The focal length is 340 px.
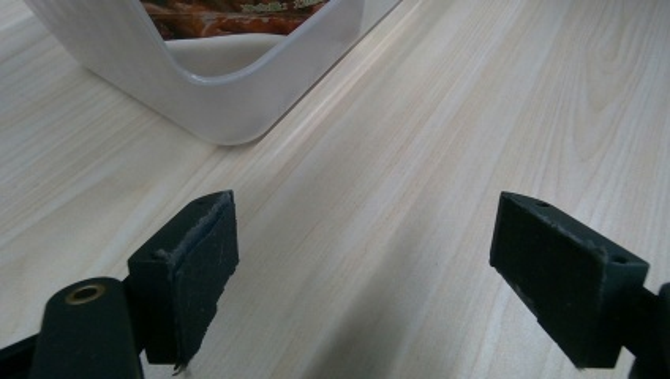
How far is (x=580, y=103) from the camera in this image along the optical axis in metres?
0.199

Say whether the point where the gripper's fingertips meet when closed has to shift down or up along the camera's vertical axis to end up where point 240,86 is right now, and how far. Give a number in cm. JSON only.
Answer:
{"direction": "up", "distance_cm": 4.6}

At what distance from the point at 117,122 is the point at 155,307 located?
145mm

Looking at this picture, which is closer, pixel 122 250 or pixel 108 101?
pixel 122 250

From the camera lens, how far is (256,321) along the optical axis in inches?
5.14

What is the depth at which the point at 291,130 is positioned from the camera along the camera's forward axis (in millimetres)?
178

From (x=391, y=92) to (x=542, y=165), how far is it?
8.9 centimetres

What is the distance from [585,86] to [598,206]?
0.087 meters

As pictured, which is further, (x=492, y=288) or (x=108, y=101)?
(x=108, y=101)

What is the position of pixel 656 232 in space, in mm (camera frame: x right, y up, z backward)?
(149, -20, -158)

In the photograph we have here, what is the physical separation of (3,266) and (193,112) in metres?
0.096

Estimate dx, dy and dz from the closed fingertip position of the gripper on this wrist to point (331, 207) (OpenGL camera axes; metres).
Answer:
(-0.011, -0.001, -0.043)

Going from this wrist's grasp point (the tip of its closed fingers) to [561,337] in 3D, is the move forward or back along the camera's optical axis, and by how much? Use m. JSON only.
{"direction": "back", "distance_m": 0.055}

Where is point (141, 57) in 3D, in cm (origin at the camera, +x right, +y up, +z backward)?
(-7.3, 5.0, -12.8)

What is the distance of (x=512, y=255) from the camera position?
7.2cm

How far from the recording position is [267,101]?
0.150m

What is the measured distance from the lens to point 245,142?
165 mm

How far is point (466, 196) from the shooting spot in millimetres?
164

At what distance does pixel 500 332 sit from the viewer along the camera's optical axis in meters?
0.133

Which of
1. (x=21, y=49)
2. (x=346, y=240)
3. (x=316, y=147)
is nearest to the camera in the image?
(x=346, y=240)

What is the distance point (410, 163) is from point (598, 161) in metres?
0.101

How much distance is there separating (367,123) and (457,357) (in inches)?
4.56

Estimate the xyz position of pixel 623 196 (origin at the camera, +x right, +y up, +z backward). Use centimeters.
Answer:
(14.2, -0.3, -16.8)

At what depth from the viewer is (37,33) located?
205 mm

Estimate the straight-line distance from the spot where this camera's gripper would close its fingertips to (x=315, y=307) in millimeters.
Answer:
47

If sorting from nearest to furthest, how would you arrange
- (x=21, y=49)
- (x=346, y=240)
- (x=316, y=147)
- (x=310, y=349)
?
(x=310, y=349) → (x=346, y=240) → (x=316, y=147) → (x=21, y=49)

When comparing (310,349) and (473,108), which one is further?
(473,108)
